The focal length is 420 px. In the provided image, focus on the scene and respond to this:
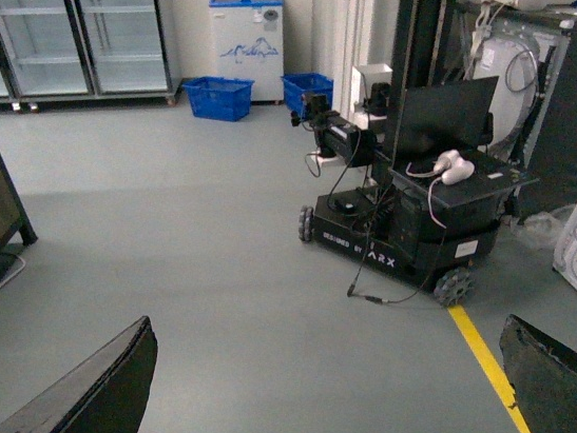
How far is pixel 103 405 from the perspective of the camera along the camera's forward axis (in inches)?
2.95

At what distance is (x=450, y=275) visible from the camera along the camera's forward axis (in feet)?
4.203

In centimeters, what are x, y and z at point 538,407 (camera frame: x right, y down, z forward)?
(5.2, 4.0, 8.5)

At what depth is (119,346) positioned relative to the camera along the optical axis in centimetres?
8.4

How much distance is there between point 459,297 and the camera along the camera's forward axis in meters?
1.314

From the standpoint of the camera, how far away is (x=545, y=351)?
8.4 cm

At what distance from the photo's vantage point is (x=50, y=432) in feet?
0.207

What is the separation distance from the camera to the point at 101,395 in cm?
7.4

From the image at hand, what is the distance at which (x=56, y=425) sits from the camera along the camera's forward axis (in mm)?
64

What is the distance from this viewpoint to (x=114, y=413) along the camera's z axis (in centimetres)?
7.9
